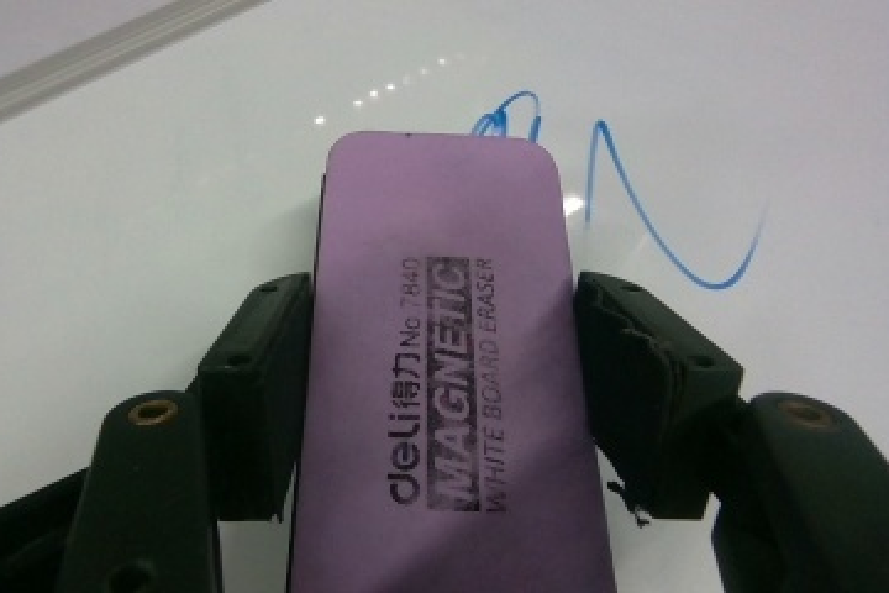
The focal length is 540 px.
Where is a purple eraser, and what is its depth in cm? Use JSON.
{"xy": [448, 502], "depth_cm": 7.7}
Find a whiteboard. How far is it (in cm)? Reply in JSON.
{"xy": [77, 238], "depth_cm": 14.6}
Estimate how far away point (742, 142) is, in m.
0.152
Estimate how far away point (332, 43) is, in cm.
17.3
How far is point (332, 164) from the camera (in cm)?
10.3
